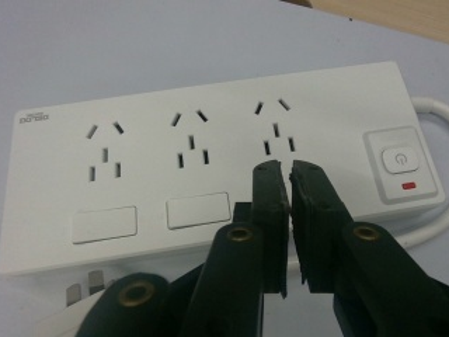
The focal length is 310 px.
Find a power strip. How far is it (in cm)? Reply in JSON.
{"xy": [132, 164], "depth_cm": 15.2}
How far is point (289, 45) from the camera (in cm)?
20.7
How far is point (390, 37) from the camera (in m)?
0.21
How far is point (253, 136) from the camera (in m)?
0.16
